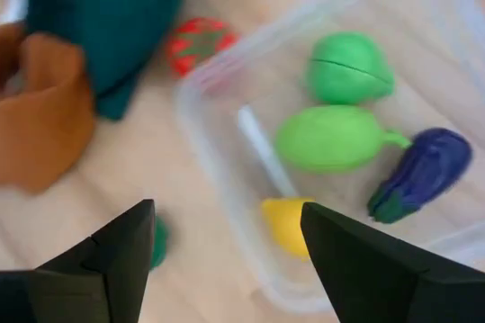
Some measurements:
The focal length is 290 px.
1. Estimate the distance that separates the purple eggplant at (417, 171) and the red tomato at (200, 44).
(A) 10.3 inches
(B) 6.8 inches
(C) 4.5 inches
B
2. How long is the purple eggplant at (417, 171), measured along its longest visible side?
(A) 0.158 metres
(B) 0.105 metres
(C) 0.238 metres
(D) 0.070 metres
D
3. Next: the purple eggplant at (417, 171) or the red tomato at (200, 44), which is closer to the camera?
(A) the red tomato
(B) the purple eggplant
B
